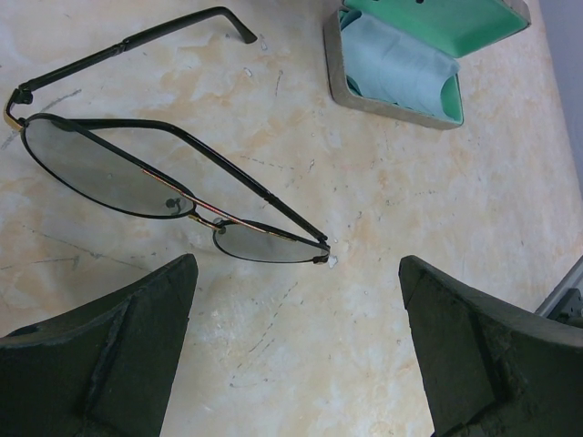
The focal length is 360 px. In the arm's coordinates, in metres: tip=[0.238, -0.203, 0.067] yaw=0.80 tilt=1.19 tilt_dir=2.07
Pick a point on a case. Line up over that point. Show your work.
Case: at (458, 27)
Spot straight below the gripper: (239, 272)
Error right in the picture: about 0.163 m
Error up in the picture: about 0.200 m
Picture right, in the arm's axes = (cos(yaw), sin(yaw)) = (cos(0.80), sin(0.80)) = (0.697, 0.717)
Picture up, in the arm's axes = (-sin(yaw), cos(yaw)) = (-0.717, 0.697)
Move = error right * picture right + error up * picture up = 0.163 * (0.697, 0.717) + 0.200 * (-0.717, 0.697) = (-0.030, 0.256) m
New position = tip + move = (0.238, -0.203) + (-0.030, 0.256) = (0.208, 0.053) m
Distance to move = sqrt((-0.030)^2 + 0.256^2) = 0.258 m
Lined up already (within 0.02 m)? 0.258 >= 0.02, so no
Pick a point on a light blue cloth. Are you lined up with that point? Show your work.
Light blue cloth: at (392, 67)
Spot straight below the gripper: (239, 272)
Error right in the picture: about 0.123 m
Error up in the picture: about 0.169 m
Picture right, in the arm's axes = (cos(yaw), sin(yaw)) = (cos(0.80), sin(0.80)) = (0.697, 0.717)
Picture up, in the arm's axes = (-sin(yaw), cos(yaw)) = (-0.717, 0.697)
Move = error right * picture right + error up * picture up = 0.123 * (0.697, 0.717) + 0.169 * (-0.717, 0.697) = (-0.035, 0.206) m
New position = tip + move = (0.238, -0.203) + (-0.035, 0.206) = (0.203, 0.003) m
Distance to move = sqrt((-0.035)^2 + 0.206^2) = 0.209 m
Lined up (within 0.02 m)? 0.209 >= 0.02, so no
